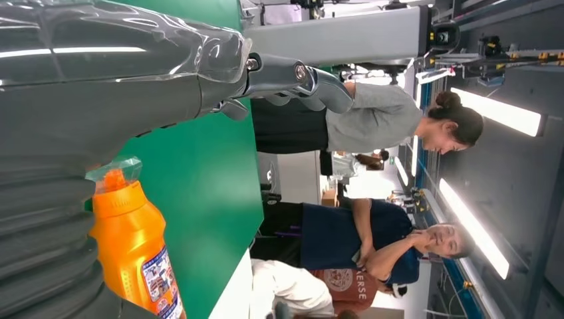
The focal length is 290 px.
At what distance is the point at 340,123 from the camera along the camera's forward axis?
110.8cm

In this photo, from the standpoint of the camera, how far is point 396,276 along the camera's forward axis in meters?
1.249

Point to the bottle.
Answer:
(133, 246)

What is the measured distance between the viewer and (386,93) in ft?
3.357

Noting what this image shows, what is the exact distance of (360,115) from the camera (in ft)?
3.570

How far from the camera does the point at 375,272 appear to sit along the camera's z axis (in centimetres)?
119.3

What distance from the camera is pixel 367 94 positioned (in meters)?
1.014

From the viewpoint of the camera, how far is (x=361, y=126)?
1094 mm
